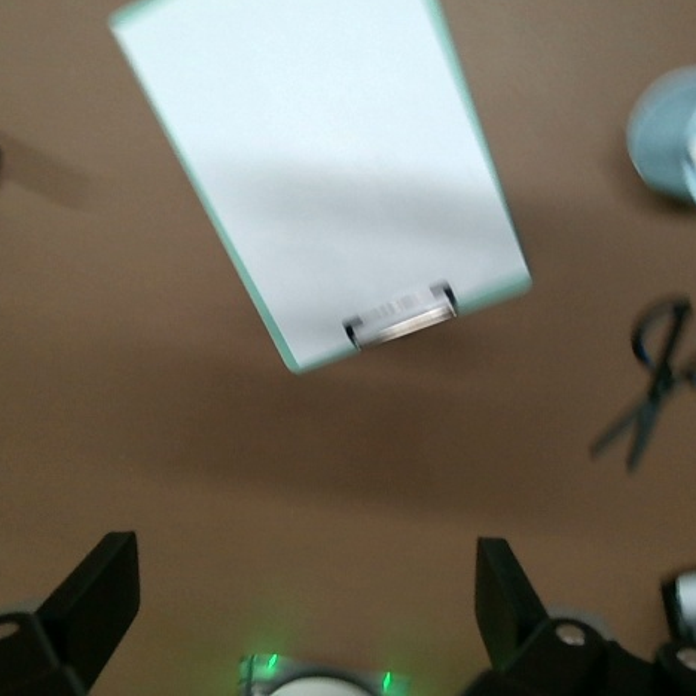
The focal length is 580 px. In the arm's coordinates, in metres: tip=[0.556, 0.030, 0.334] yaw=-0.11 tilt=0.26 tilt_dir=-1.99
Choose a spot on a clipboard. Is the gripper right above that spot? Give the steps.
Clipboard: at (317, 161)
Spot straight below the gripper: (364, 270)
Gap right in the picture ≈ -0.036 m
Gap up in the picture ≈ 0.088 m
Picture right, in the arm's axes = (cos(yaw), sin(yaw)) = (cos(-0.11), sin(-0.11)) = (0.994, -0.110)
Picture up, in the arm's axes = (-sin(yaw), cos(yaw)) = (0.110, 0.994)
Move = gap right × picture right + gap up × picture up = -0.036 × (0.994, -0.110) + 0.088 × (0.110, 0.994) = (-0.026, 0.091) m
Goal = tip + move = (0.556, 0.030) + (-0.026, 0.091) = (0.530, 0.121) m
Distance to move = √((-0.026)² + 0.091²) = 0.095 m
Lined up (within 0.02 m)? 0.095 ≥ 0.02, so no
